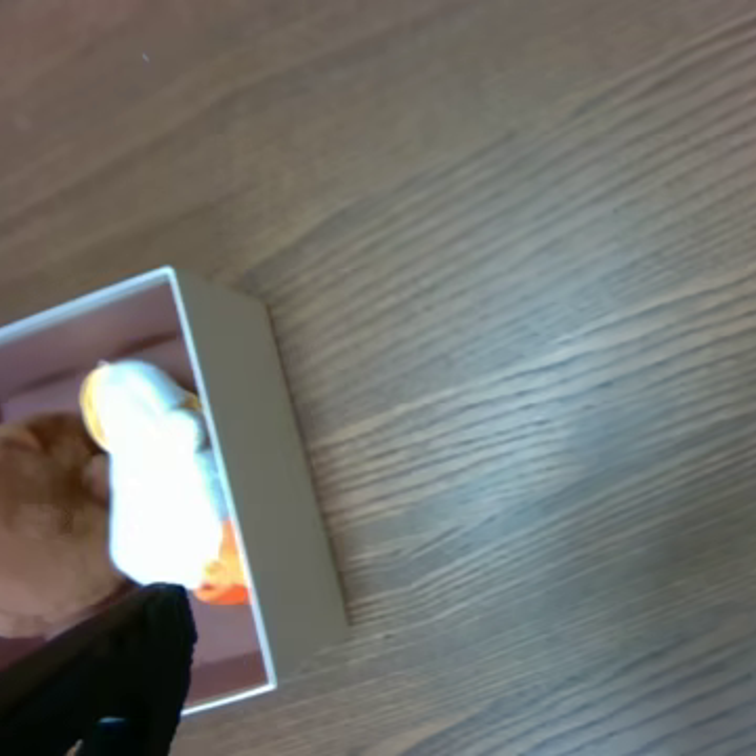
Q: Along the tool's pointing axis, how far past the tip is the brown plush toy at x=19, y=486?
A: 20.6 centimetres
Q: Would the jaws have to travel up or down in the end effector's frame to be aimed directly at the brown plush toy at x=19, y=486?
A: Down
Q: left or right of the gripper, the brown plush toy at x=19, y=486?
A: Left
